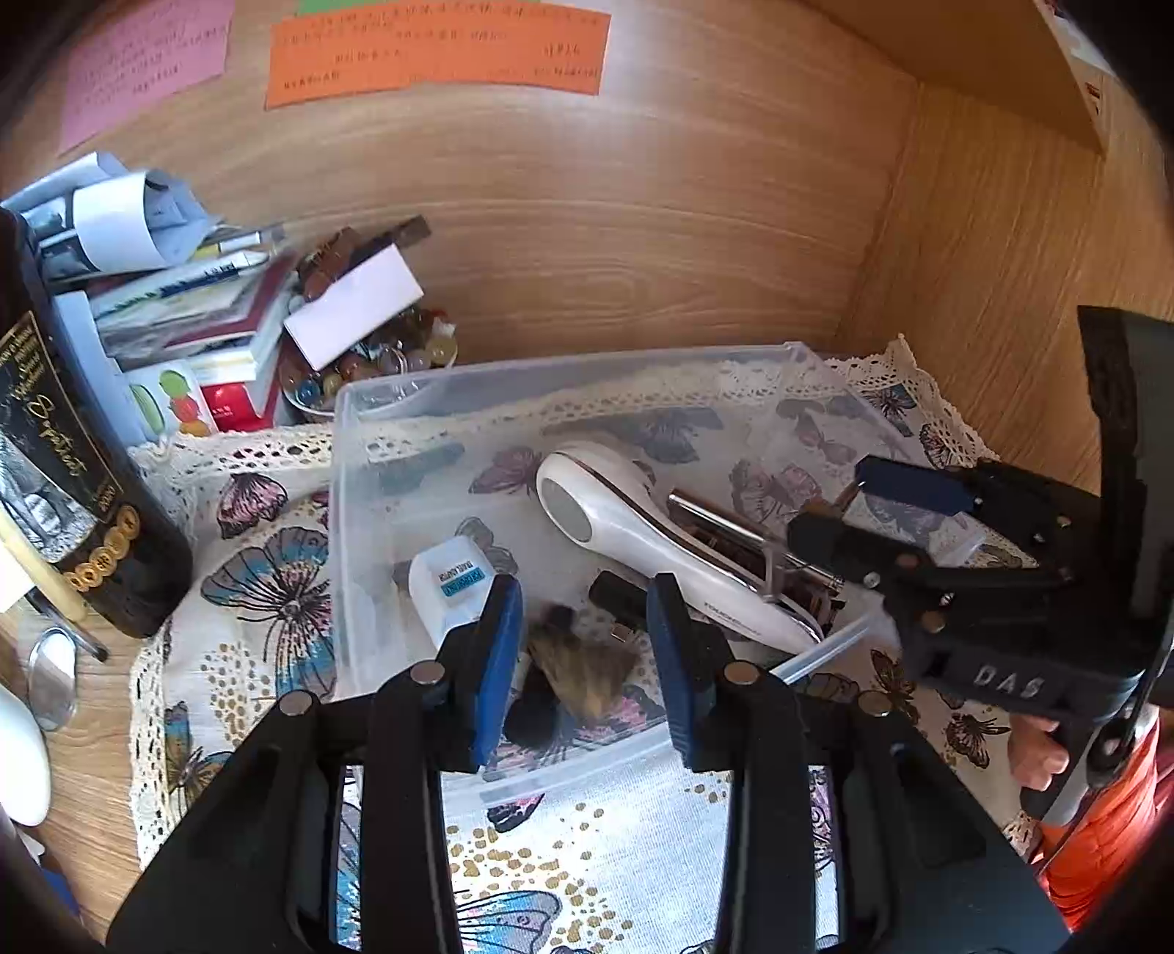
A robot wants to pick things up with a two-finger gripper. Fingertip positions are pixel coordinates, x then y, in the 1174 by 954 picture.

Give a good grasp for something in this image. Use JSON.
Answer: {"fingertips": [[536, 739], [571, 828]]}

